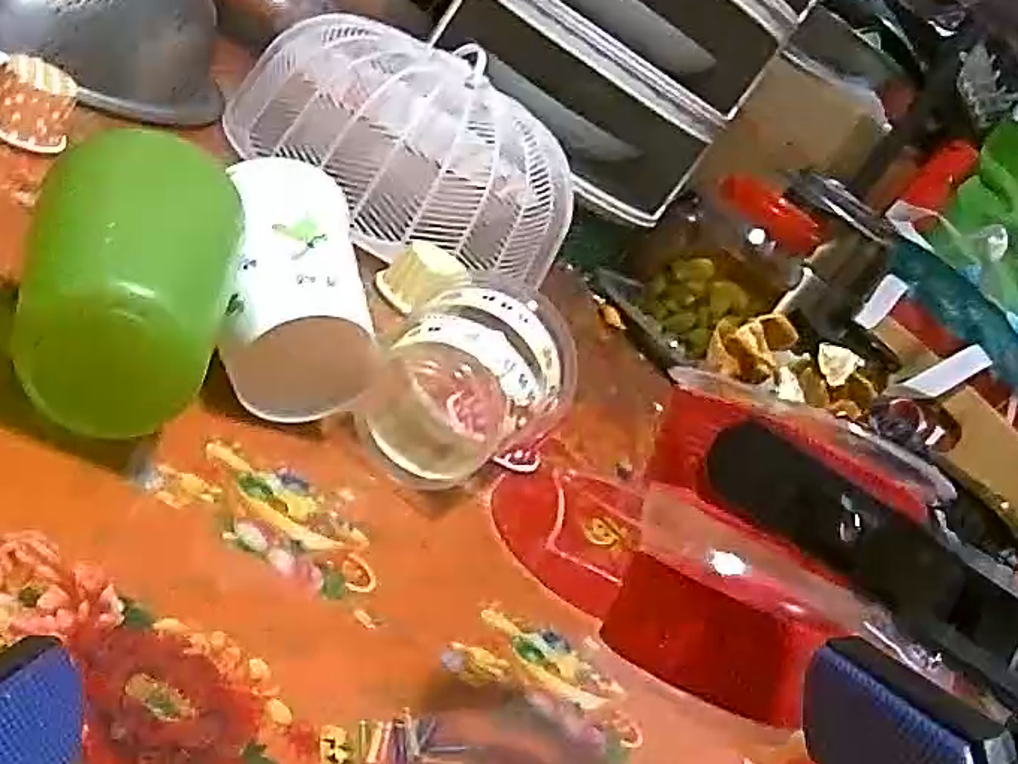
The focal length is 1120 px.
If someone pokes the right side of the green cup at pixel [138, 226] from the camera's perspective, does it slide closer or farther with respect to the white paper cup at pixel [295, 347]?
Farther.
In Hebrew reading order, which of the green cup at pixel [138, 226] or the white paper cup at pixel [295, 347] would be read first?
The white paper cup.
